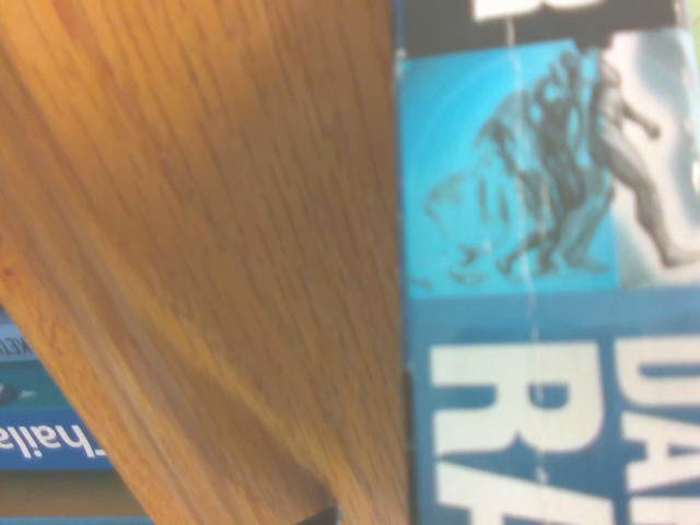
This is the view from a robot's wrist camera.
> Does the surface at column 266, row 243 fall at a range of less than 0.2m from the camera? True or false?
true
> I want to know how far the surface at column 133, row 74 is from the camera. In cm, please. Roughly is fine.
I'd say 9cm.
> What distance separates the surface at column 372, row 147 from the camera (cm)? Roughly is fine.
It's roughly 9cm from the lens.
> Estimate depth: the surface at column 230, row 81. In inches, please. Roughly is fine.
The surface at column 230, row 81 sits about 4in away.
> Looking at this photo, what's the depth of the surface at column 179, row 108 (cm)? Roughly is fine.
It's roughly 9cm from the lens.
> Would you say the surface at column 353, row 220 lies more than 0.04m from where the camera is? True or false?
true
